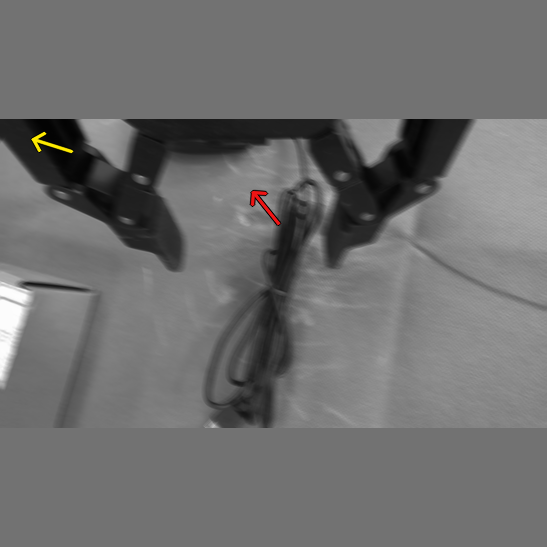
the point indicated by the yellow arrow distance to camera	7.5 cm
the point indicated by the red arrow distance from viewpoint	19.7 cm
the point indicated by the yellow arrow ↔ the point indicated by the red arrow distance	13.4 cm
